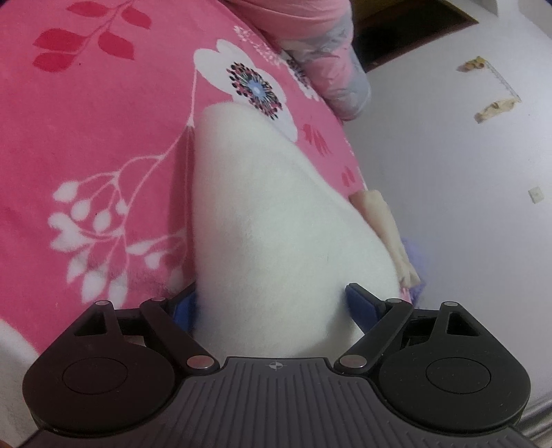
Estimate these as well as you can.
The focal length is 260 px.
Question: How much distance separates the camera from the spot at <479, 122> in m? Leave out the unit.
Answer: 1.182

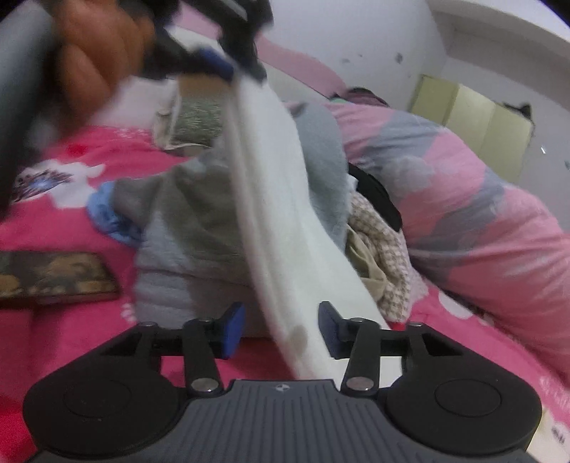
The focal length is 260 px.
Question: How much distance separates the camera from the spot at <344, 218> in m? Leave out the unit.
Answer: 0.294

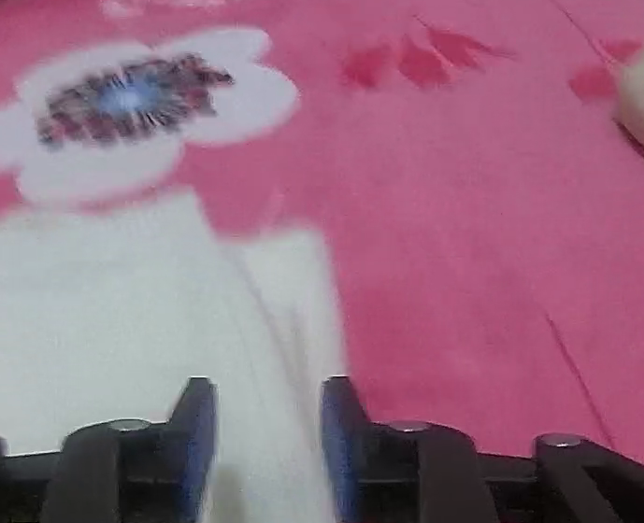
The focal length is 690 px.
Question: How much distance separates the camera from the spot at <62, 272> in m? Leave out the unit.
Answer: 0.261

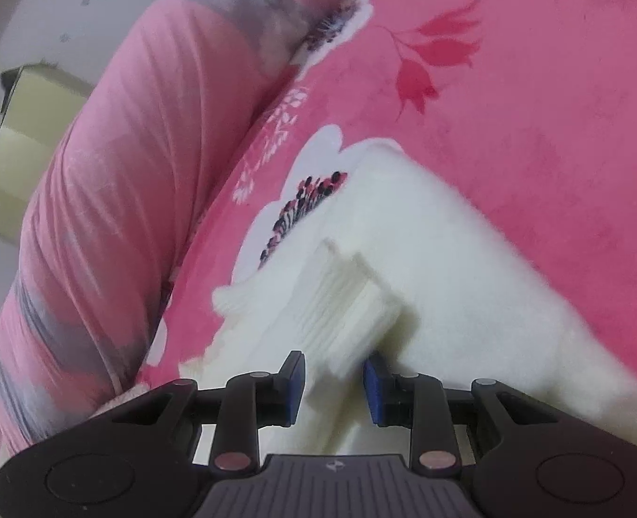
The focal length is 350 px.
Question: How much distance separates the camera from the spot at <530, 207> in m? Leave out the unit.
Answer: 0.143

